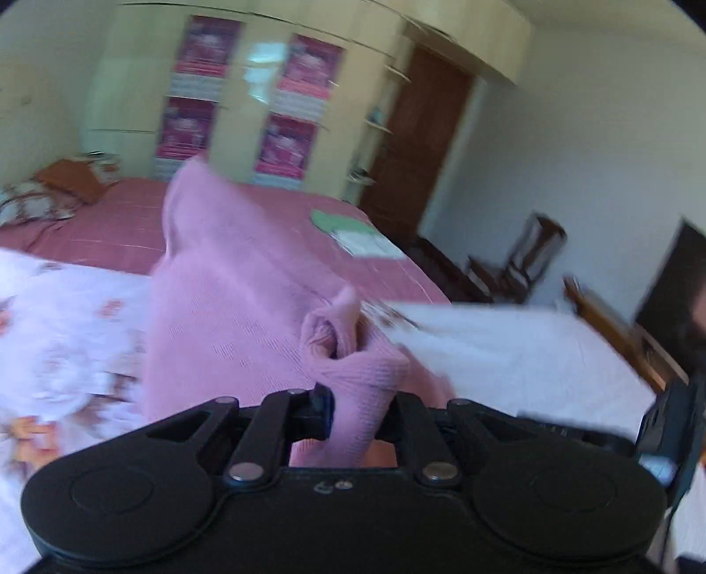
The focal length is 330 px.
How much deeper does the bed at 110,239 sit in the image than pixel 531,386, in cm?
Around 51 centimeters, I think.
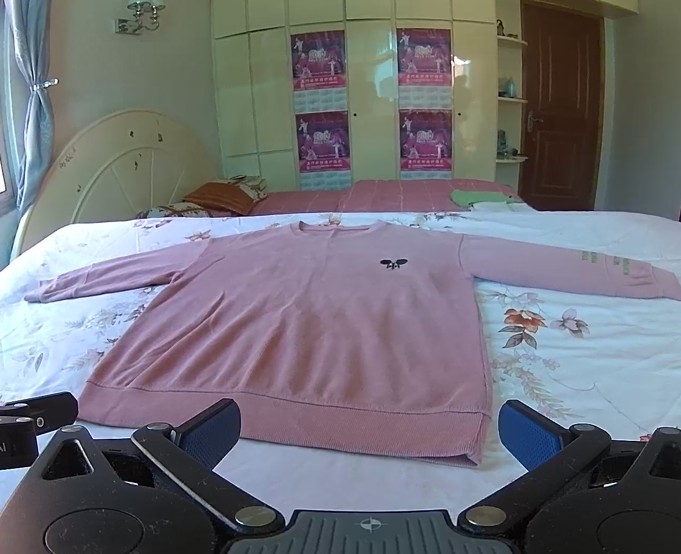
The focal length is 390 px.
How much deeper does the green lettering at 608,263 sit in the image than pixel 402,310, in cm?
Around 8 centimeters, I think.
